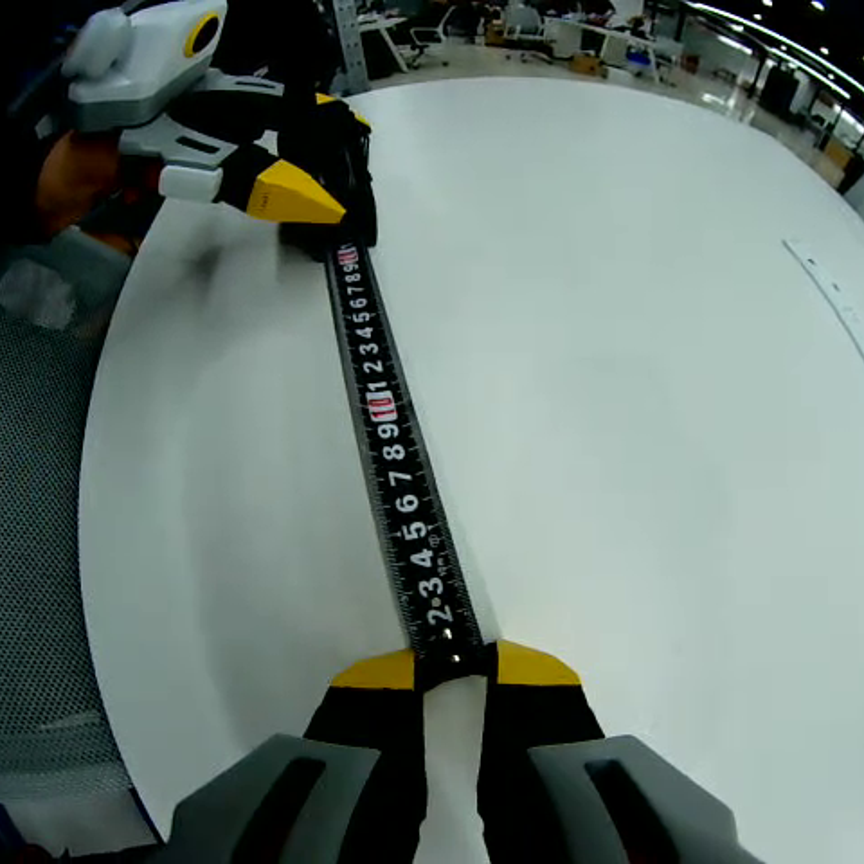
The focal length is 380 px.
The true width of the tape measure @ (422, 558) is 2 centimetres.
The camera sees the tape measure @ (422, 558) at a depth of 11 centimetres.
